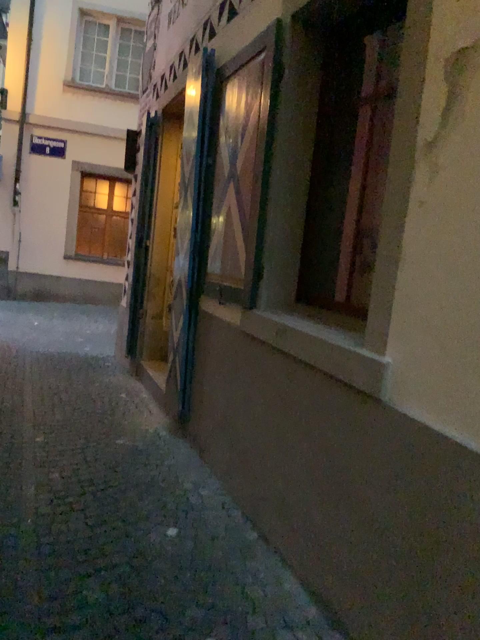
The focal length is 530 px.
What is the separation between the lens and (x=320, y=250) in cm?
298

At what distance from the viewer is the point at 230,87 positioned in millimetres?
3295

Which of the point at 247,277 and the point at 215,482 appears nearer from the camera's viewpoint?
the point at 247,277

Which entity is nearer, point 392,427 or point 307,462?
point 392,427

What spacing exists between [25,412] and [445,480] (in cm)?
345

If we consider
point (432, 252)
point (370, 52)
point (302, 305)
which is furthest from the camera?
point (302, 305)

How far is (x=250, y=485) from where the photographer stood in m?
2.82

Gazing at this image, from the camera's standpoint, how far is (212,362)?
3469 millimetres

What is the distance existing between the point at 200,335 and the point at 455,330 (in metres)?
2.32

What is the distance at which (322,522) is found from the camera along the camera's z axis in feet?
7.05

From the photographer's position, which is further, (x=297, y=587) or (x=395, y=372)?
(x=297, y=587)

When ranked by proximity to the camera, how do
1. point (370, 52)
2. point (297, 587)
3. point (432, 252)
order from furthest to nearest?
point (370, 52)
point (297, 587)
point (432, 252)

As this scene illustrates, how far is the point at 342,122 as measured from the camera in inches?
109

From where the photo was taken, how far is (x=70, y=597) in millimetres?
2027

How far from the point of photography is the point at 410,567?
5.46 feet

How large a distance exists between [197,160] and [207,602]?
277 centimetres

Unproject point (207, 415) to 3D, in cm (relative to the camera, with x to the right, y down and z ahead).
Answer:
(-21, 67, 351)

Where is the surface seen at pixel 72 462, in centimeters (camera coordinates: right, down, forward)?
(-104, 93, 331)

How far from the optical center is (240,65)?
3.15 m

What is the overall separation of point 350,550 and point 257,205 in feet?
5.84

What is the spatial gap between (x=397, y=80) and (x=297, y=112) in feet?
3.09

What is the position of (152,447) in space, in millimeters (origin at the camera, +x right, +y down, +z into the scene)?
(-595, 924, 3650)

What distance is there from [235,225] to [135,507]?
1.68 meters
